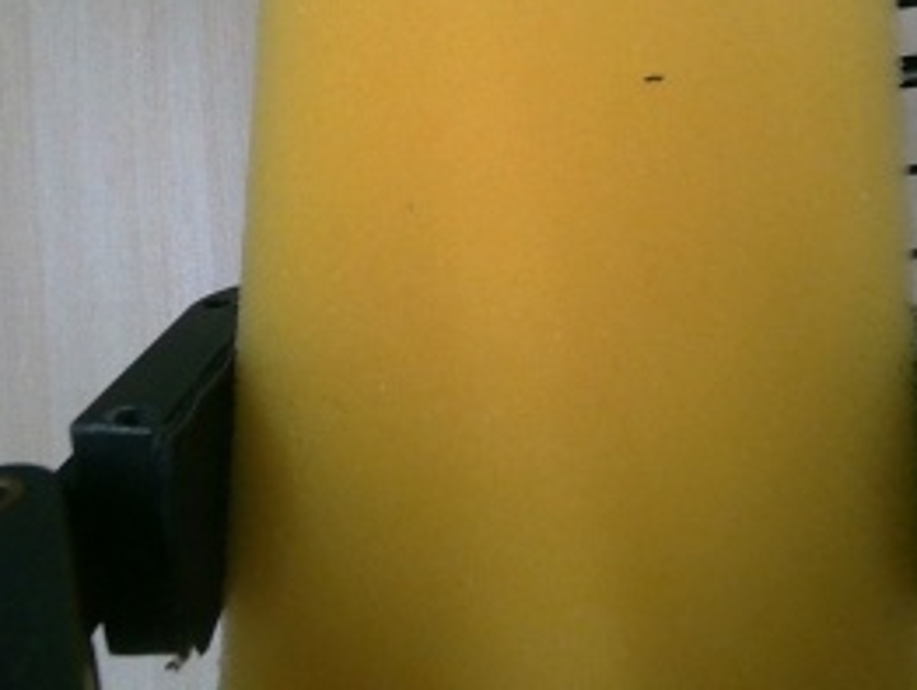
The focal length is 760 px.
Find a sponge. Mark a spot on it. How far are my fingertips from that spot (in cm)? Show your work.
Where the fingertips would meet: pixel (534, 327), depth ≈ 11.2 cm
Sponge: pixel (575, 285), depth ≈ 7.3 cm
Ahead = object depth - fingertip depth = 7.3 - 11.2 = -3.9 cm
Right of the fingertips ≈ 0.1 cm
Down from the fingertips ≈ -0.7 cm
Distance = √(ahead² + right² + down²) = √((-3.9)² + 0.1² + (-0.7)²) = 4.0 cm
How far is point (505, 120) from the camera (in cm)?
7.5
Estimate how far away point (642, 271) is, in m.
0.07
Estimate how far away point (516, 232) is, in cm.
7.4
